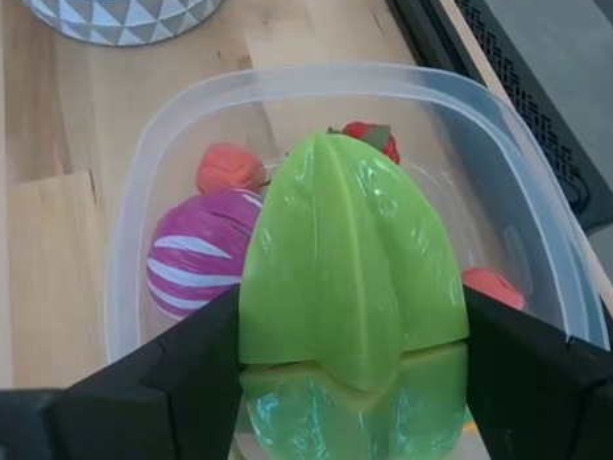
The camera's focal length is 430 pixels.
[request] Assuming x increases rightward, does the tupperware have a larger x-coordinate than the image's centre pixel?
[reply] yes
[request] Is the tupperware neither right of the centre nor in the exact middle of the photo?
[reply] no
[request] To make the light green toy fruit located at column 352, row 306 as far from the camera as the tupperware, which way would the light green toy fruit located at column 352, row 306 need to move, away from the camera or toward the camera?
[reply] away from the camera
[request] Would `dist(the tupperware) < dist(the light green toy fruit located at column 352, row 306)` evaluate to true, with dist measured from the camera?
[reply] no
